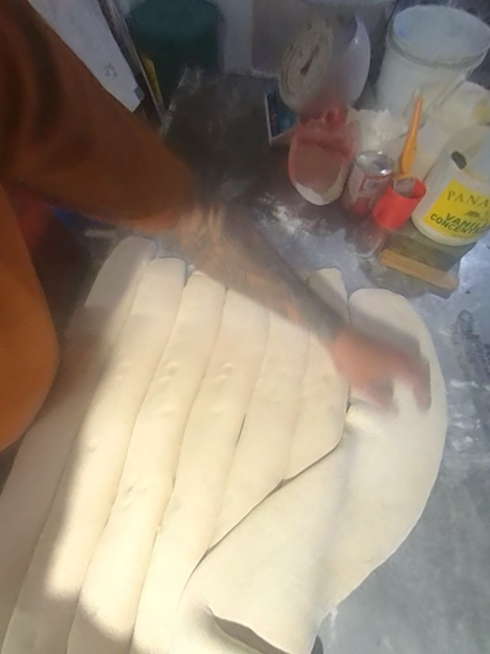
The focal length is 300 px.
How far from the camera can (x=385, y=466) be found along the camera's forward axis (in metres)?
0.449

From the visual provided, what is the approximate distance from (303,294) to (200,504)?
0.316m

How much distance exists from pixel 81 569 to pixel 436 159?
878 millimetres

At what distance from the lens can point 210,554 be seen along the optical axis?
0.379 metres

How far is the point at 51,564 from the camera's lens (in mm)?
375

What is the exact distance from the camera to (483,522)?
427 millimetres

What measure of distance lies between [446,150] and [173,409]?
679 mm

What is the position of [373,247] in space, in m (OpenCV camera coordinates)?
(0.269, -0.167, 0.624)

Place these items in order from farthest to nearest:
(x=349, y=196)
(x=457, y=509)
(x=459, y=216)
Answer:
(x=349, y=196)
(x=459, y=216)
(x=457, y=509)

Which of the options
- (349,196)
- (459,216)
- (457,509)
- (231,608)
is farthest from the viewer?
(349,196)

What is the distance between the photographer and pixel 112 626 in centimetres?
35.2

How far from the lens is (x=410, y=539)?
16.58 inches

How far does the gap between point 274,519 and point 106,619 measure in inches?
8.92

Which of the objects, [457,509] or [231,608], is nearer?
[231,608]

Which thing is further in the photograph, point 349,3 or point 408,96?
point 408,96

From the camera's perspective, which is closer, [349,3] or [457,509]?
[457,509]

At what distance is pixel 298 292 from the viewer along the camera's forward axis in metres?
0.380

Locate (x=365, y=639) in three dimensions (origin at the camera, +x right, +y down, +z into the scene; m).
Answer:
(0.152, 0.393, 0.377)

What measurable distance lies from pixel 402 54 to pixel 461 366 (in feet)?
2.187

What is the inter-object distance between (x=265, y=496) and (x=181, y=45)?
2.239 m

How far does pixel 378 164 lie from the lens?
0.592 m

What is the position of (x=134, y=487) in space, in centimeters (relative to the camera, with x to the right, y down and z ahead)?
(-15.3, 22.2, 41.3)

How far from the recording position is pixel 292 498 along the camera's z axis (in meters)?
0.408
